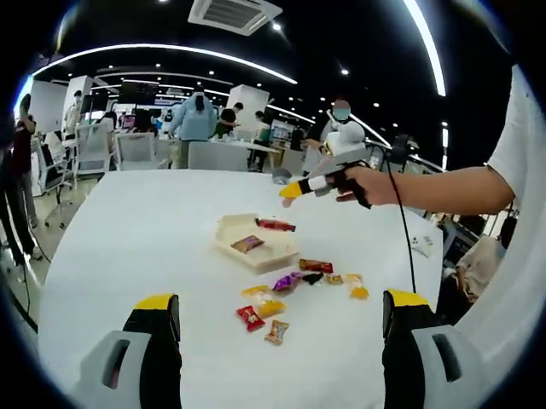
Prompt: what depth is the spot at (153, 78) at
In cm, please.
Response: 322.3 cm

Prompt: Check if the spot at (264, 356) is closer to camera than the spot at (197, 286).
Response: Yes

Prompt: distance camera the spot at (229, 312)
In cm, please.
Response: 25.4 cm

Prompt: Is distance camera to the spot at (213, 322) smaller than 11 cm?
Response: No

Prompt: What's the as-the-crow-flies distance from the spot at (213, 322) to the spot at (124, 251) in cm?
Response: 25.6 cm

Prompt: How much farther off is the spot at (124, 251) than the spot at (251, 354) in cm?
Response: 9.1 cm

